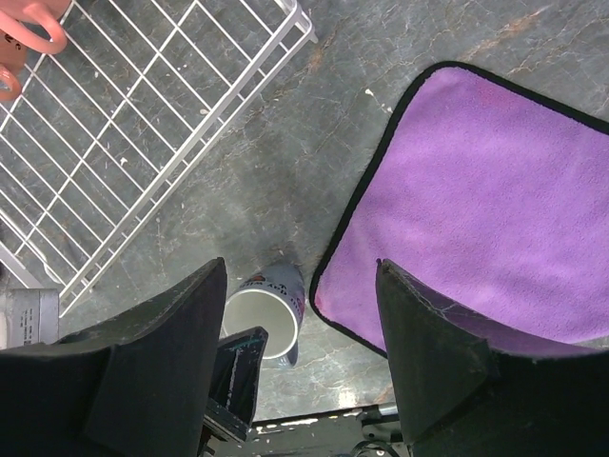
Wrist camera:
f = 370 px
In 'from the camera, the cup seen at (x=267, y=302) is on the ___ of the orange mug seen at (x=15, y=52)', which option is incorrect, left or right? Left.
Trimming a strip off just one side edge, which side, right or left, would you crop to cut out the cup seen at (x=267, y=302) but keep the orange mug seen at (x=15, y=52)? Right.
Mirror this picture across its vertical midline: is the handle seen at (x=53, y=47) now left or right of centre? Right.
